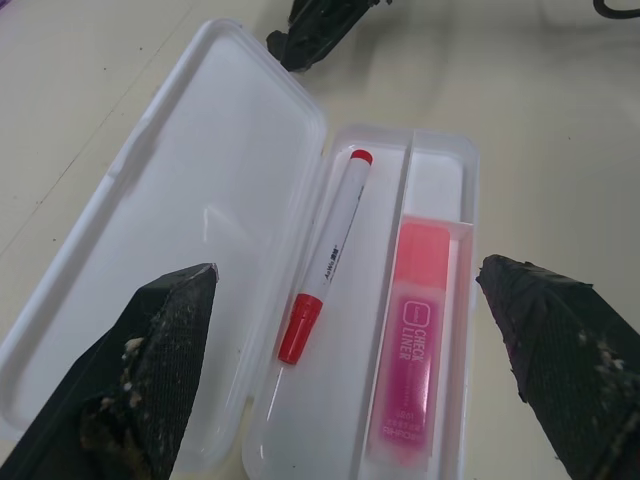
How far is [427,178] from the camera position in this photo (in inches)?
9.15

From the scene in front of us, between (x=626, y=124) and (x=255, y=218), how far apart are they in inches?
9.54

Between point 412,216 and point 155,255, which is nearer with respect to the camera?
point 155,255

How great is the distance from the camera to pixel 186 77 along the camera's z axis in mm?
171

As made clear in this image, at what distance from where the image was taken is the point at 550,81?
272mm

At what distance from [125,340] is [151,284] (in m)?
0.017

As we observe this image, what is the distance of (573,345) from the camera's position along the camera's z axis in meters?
0.068

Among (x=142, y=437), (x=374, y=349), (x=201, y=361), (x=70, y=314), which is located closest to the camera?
(x=142, y=437)

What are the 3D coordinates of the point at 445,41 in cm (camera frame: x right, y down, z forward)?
(9.7, -15.5, 30.2)

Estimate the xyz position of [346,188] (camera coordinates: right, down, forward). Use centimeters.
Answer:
(1.5, -3.1, 23.0)

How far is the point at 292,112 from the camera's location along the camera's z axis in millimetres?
230

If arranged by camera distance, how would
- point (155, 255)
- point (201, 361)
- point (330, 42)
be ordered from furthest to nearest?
point (330, 42)
point (155, 255)
point (201, 361)

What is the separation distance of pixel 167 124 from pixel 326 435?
14.9 cm

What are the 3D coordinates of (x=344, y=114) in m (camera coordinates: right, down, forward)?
(0.017, -0.087, 0.267)

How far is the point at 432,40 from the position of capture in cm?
30.3

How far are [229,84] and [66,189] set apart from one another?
140 mm

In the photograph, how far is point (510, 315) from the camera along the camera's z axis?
0.088 meters

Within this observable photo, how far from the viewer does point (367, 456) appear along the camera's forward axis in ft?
0.544

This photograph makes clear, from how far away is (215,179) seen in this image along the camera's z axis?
0.182 meters

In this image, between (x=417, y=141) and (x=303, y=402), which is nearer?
(x=303, y=402)

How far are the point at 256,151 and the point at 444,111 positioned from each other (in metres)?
0.138

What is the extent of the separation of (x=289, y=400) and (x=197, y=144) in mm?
122

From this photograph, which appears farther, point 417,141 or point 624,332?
point 417,141
